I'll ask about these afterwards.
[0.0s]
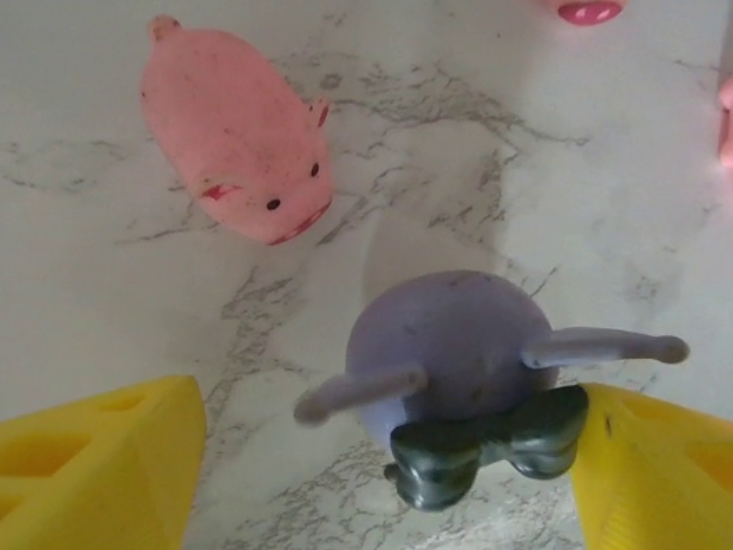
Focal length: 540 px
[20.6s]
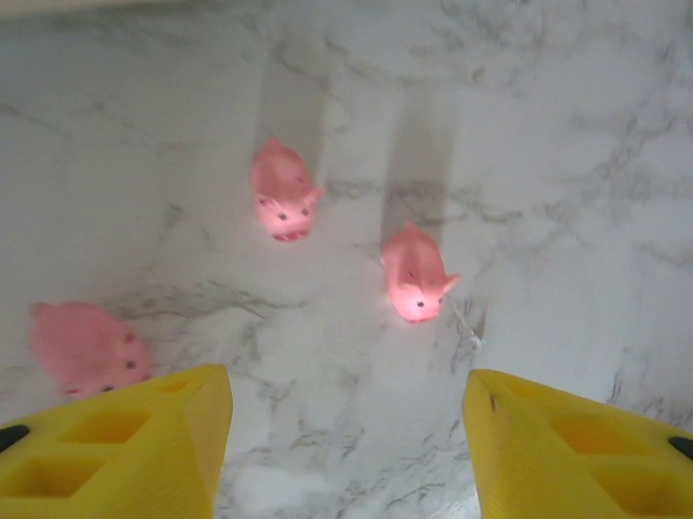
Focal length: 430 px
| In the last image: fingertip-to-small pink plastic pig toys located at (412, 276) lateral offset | right 1.2 inches |
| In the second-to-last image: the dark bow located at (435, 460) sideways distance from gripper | right 0.3 inches |
